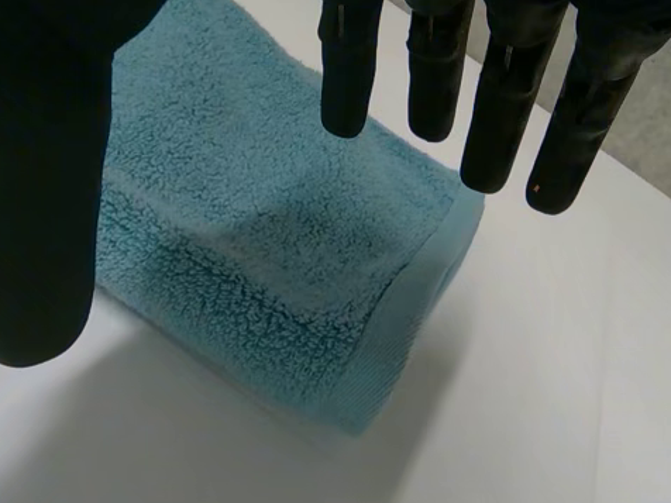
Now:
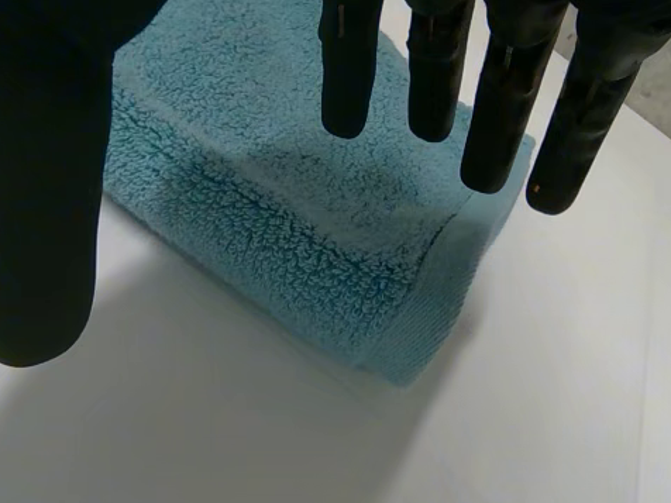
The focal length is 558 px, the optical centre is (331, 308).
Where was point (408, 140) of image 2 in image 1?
[362, 191]
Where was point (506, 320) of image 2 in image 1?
[467, 363]
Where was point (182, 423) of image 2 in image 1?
[150, 490]
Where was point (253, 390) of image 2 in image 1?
[218, 452]
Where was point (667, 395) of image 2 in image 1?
[625, 426]
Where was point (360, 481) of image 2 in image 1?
out of view
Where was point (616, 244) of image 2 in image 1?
[574, 278]
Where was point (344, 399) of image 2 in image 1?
[308, 454]
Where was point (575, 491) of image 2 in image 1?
out of view
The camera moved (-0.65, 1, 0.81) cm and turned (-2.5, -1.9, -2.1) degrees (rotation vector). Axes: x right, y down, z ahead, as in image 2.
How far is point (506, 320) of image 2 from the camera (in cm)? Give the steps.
Same point in image 1: (467, 363)
Lens distortion: small
Without the rotation = (467, 363) rotated by (2.5, 1.9, 2.1) degrees = (485, 344)
Parallax in y = 344 - 320 = 24 px
Pixels from centre = 344 - 308 = 36 px
Depth = (focal length * move down - pixels from centre * move ahead) / parallax = (558 * 1 - 36 * 0.81) / 24 = (558 - 29.16) / 24 = 528.84 / 24 = 22.0 cm
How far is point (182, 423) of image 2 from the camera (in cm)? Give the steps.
Same point in image 1: (150, 490)
Lens distortion: small
Without the rotation = (150, 490) rotated by (2.5, 1.9, 2.1) degrees = (166, 456)
Parallax in y = 456 - 423 = 33 px
Pixels from centre = 456 - 308 = 148 px
Depth = (focal length * move down - pixels from centre * move ahead) / parallax = (558 * 1 - 148 * 0.81) / 33 = (558 - 119.88) / 33 = 438.12 / 33 = 13.3 cm
